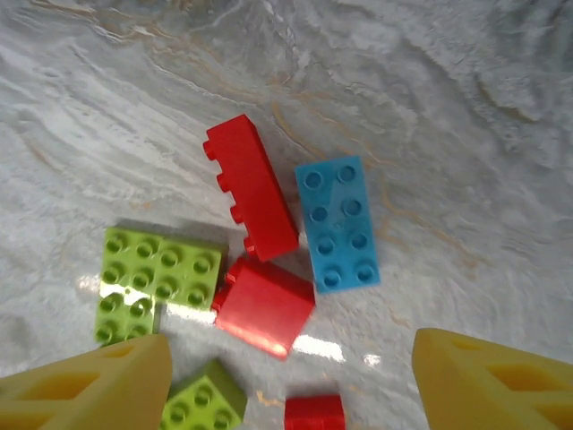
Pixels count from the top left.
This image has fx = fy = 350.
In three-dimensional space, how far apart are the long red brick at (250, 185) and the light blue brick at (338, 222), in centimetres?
4.6 cm

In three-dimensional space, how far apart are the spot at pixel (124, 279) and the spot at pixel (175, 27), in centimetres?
13.4 cm

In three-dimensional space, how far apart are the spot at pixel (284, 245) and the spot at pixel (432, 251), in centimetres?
8.5 cm

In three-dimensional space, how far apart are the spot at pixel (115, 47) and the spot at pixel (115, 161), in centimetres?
5.9 cm

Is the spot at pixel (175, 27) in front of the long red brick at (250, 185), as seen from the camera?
No

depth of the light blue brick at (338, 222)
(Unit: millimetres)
167 mm

